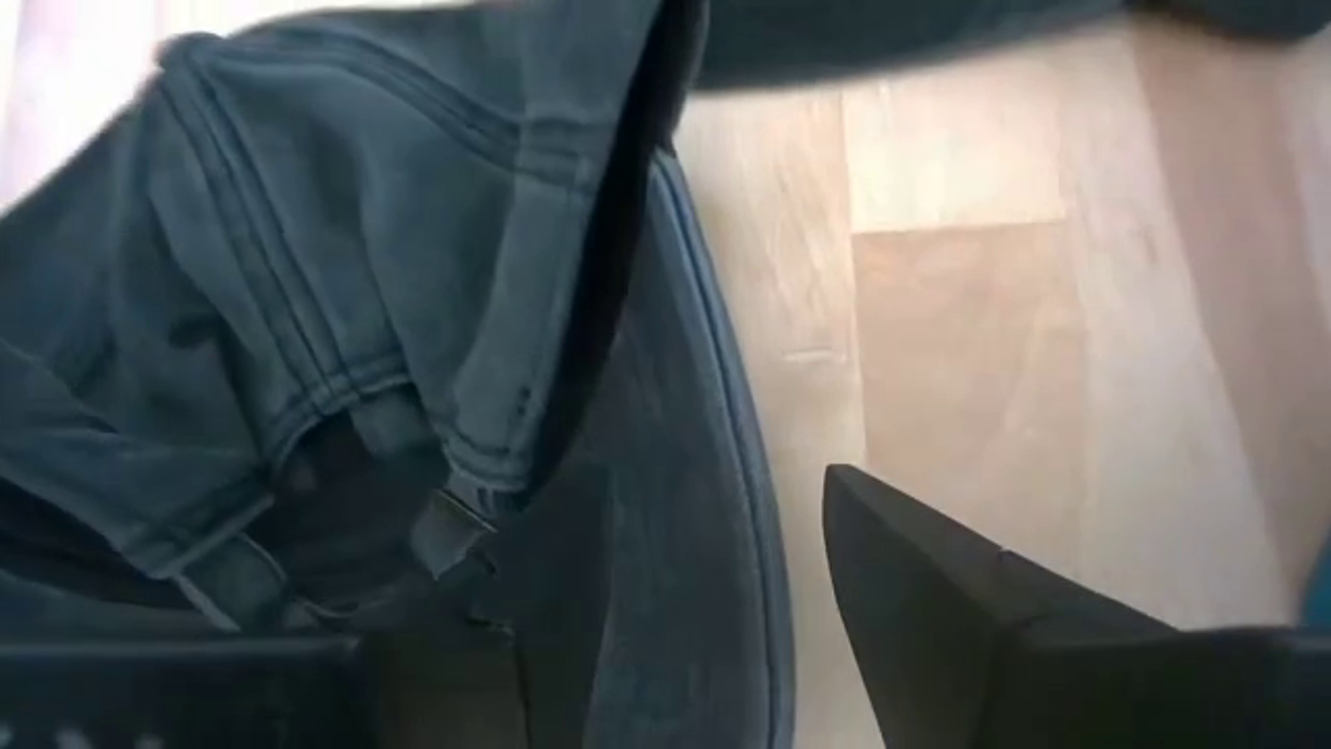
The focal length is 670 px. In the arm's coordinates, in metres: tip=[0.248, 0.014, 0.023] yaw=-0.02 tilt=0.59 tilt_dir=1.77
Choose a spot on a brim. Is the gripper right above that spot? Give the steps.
Brim: pixel (697, 523)
Where the gripper would land: (725, 494)
Gap right in the picture ≈ -0.006 m
Gap up in the picture ≈ -0.005 m
Picture right, in the arm's axes = (cos(yaw), sin(yaw)) = (cos(-0.02), sin(-0.02)) = (1.000, -0.020)
Picture up, in the arm's axes = (-sin(yaw), cos(yaw)) = (0.020, 1.000)
Move = gap right × picture right + gap up × picture up = -0.006 × (1.000, -0.020) + (-0.005) × (0.020, 1.000) = (-0.006, -0.005) m
Goal = tip + move = (0.248, 0.014) + (-0.006, -0.005) = (0.242, 0.009) m
Distance to move = √((-0.006)² + (-0.005)²) = 0.008 m
Lined up (within 0.02 m)? 0.008 < 0.02, so yes
